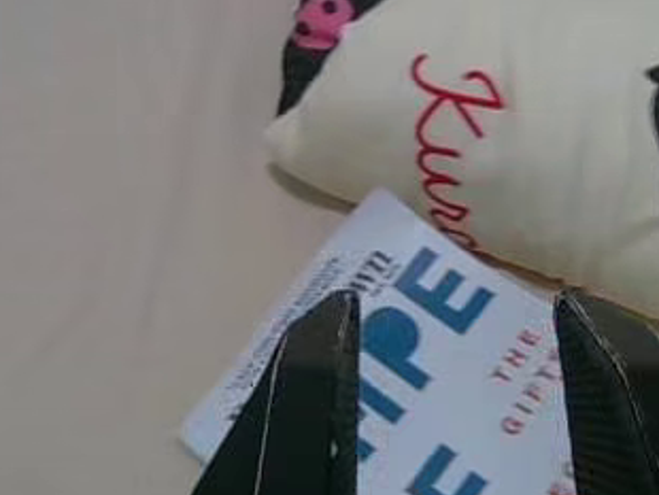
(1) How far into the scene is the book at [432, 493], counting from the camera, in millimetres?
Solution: Its depth is about 366 mm.
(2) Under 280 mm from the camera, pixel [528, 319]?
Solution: no
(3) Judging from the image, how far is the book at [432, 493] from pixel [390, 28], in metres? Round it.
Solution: The distance is about 0.22 m.
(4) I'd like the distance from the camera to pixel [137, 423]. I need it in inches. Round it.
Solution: Looks like 16 in.
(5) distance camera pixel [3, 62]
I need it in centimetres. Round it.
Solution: That's 57 cm.
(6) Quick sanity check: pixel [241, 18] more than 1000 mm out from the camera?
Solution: no
